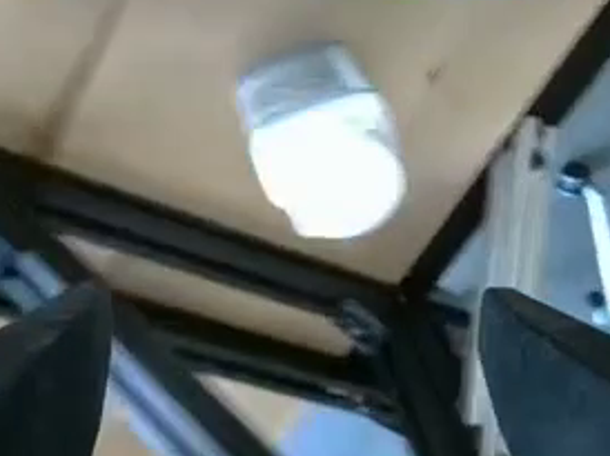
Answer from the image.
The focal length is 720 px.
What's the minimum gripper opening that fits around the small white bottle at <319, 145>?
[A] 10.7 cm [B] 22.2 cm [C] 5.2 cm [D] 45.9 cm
[C]
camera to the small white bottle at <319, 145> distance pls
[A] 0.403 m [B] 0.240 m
[B]
